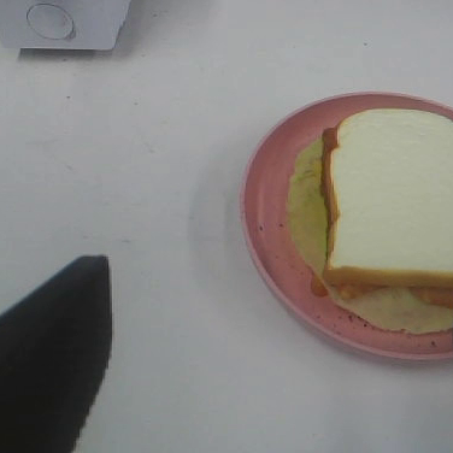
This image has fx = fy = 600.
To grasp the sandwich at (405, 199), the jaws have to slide right.
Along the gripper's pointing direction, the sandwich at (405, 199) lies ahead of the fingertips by 23.7 centimeters.
